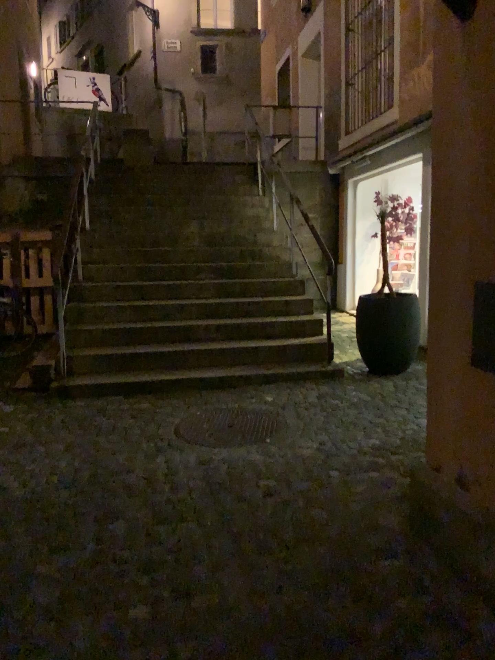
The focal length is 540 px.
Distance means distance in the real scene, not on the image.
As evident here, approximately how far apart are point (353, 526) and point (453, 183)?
4.72 ft

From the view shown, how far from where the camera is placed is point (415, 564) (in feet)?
6.74

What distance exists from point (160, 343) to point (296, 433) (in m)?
1.90

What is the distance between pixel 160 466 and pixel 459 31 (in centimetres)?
241

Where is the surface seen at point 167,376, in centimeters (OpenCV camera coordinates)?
(-65, 44, 450)

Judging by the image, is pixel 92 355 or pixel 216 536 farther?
pixel 92 355

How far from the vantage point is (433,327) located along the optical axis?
2.06 metres

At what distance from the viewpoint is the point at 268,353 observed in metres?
4.82

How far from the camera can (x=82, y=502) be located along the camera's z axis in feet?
8.44

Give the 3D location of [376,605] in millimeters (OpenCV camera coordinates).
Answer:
(441, 961, 1846)

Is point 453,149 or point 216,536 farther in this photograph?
point 216,536

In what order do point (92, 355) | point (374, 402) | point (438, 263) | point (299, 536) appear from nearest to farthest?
point (438, 263), point (299, 536), point (374, 402), point (92, 355)

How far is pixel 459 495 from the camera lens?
77.3 inches

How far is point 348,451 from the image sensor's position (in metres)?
3.09

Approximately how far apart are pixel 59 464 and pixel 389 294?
2998mm

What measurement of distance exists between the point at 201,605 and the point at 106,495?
3.08 ft

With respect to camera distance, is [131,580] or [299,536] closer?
[131,580]

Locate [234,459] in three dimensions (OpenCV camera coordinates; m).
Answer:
(-0.07, 0.76, 3.05)

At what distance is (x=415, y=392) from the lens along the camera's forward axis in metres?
4.08

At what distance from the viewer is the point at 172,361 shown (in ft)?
15.4

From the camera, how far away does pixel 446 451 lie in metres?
2.05

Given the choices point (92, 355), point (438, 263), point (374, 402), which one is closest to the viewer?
point (438, 263)

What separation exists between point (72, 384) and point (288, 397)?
1.71 metres
